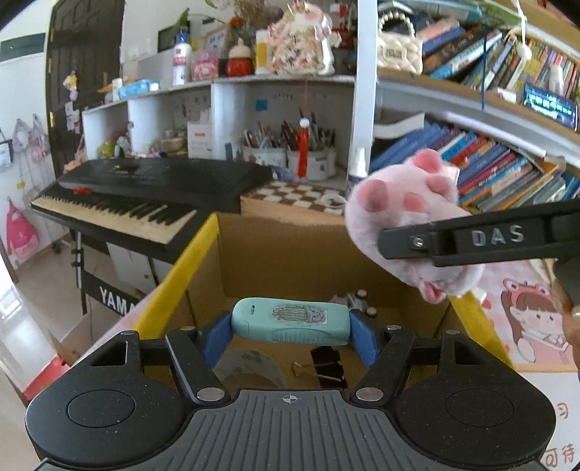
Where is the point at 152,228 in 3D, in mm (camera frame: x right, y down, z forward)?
(-265, -40, 469)

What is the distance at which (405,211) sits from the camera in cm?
14.7

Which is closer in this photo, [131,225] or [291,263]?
[291,263]

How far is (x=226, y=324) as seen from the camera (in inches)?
4.91

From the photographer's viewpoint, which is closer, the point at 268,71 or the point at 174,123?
the point at 268,71

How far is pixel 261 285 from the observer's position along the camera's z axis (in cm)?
31.6

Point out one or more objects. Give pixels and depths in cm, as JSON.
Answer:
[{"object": "black Yamaha keyboard", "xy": [144, 196], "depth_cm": 57.8}, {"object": "tape roll", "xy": [249, 366], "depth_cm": 22.7}, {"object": "open cardboard box", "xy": [290, 254], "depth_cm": 29.0}, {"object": "teal oblong case", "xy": [290, 321], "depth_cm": 12.9}]

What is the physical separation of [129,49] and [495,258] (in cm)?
148.8

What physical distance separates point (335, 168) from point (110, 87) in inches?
38.51

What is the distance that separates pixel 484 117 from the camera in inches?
19.53

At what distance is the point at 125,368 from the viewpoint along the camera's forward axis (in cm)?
6.3

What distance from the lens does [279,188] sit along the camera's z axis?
0.567m

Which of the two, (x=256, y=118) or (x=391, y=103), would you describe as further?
(x=256, y=118)

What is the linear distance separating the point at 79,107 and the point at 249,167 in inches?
58.20

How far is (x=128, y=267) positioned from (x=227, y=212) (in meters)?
0.922

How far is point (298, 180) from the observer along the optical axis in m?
0.628

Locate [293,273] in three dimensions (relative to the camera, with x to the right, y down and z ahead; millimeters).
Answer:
(2, 26, 302)

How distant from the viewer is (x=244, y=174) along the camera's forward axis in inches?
23.72
